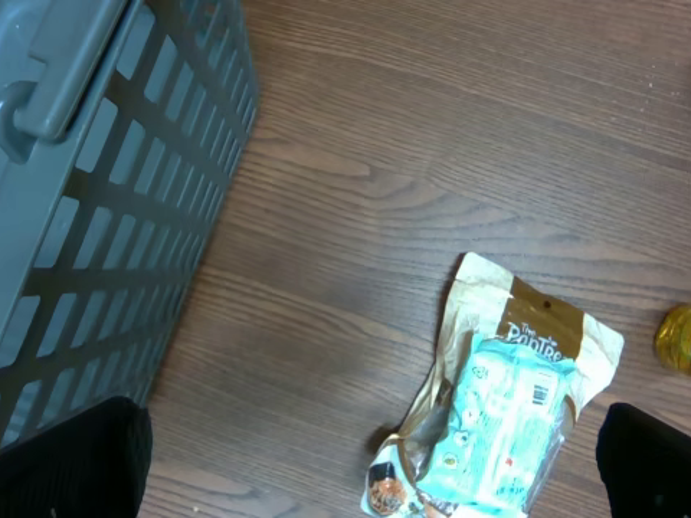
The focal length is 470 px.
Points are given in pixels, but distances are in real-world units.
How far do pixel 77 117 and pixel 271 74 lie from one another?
0.29 metres

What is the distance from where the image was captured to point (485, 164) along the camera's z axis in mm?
397

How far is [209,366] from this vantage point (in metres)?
0.39

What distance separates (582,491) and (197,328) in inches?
13.71

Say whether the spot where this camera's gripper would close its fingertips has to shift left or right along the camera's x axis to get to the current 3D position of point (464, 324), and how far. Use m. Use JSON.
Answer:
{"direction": "right", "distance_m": 0.090}

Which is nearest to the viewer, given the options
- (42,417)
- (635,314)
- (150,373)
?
(42,417)

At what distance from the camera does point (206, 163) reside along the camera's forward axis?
1.006ft

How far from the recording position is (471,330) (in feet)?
1.18

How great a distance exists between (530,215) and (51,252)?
0.35m

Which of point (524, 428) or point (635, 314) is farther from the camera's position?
point (635, 314)

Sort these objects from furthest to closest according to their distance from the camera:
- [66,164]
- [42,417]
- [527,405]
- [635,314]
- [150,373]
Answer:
[635,314], [150,373], [527,405], [42,417], [66,164]

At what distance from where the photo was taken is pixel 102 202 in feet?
0.64

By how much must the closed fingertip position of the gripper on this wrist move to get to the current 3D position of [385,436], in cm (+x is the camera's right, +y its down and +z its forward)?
(3.0, 11.3, 29.1)

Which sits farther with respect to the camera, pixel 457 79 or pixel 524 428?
pixel 457 79

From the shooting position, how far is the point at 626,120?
0.40 metres

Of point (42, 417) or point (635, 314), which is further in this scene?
point (635, 314)

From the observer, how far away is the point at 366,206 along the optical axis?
1.306 feet

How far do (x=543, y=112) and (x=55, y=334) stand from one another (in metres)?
0.39

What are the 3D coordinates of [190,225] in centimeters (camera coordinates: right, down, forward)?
(-10.4, -2.3, 32.1)

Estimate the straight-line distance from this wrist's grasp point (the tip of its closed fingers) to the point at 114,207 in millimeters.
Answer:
162

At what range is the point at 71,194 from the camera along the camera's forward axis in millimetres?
170

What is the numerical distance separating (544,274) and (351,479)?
0.24 m

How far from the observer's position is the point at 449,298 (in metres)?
0.37

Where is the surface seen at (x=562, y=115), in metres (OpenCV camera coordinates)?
(0.188, -0.125, 0.397)

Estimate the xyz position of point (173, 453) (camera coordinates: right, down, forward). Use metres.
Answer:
(-0.142, 0.161, 0.391)

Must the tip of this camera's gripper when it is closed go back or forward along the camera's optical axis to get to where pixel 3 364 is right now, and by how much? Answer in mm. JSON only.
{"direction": "forward", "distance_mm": 73}

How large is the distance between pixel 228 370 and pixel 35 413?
195 millimetres
